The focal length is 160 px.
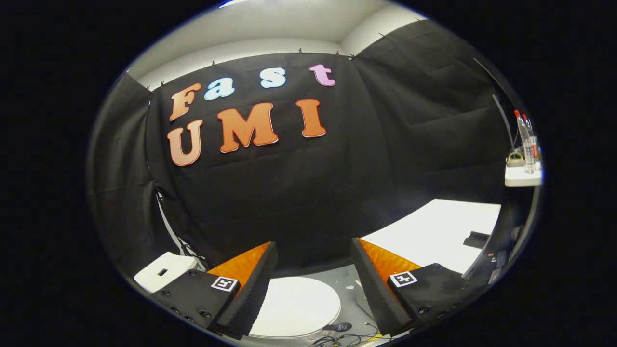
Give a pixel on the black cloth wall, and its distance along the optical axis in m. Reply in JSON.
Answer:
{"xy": [299, 193], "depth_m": 1.070}

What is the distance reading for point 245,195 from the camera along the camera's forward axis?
1.01 meters

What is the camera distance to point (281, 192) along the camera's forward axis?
1046 mm

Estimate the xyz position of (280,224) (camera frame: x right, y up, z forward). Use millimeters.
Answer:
(-234, -364, 1074)

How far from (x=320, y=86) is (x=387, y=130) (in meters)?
0.69

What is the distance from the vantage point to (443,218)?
0.41m

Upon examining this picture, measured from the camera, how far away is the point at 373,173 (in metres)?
1.16

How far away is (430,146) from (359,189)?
0.64 metres

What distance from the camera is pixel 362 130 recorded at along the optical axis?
1.14 meters

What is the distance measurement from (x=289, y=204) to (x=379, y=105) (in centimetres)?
117.6

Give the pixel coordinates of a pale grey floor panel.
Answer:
(349, 284)

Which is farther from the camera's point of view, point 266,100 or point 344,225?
point 344,225

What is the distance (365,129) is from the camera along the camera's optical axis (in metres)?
1.14

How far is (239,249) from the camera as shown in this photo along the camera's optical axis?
3.469ft

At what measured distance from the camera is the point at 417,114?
2.813ft

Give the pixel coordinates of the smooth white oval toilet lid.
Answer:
[296,306]

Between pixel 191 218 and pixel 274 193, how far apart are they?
819 millimetres

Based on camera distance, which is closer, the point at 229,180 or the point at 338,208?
the point at 229,180

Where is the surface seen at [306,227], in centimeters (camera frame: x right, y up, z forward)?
(-4.9, -39.6, 110.9)
